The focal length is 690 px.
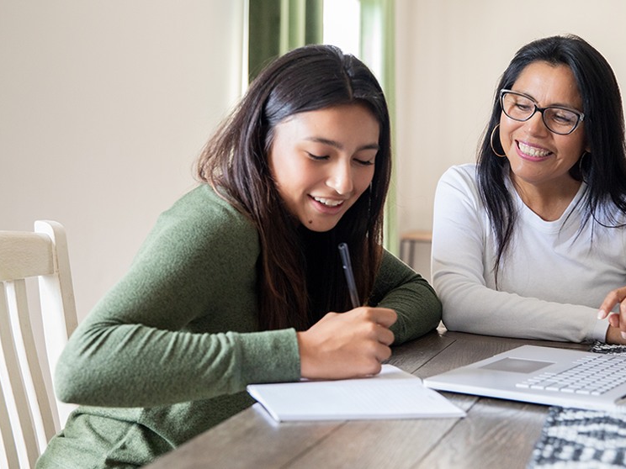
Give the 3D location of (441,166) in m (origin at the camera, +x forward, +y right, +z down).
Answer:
(4.52, 0.85, -0.45)

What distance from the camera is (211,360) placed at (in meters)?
0.77

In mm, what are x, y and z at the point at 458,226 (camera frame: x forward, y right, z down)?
(1473, 313, -17)

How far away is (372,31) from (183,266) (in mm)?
3235

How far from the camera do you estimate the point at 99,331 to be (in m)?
0.78

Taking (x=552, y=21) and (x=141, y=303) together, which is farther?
(x=552, y=21)

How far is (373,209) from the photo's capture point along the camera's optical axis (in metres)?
1.22

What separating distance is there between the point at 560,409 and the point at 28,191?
1.51 metres

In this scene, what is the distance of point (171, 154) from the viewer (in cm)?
240

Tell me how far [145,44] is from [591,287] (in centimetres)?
156

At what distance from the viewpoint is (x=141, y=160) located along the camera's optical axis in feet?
7.41

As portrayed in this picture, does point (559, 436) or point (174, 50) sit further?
point (174, 50)

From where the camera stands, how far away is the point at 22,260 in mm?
1070

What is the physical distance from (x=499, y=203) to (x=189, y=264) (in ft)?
2.83

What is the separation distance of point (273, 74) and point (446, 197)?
2.02 ft

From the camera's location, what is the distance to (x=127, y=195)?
2.22 metres

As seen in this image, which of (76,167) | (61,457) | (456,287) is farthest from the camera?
(76,167)

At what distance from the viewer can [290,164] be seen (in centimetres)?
102

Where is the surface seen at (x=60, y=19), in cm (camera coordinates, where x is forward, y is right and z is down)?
(189, -69, -58)

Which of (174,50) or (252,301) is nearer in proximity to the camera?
(252,301)

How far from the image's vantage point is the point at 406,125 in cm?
451

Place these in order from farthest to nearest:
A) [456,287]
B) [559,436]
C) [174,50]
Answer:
[174,50] → [456,287] → [559,436]

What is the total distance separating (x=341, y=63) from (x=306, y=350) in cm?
47
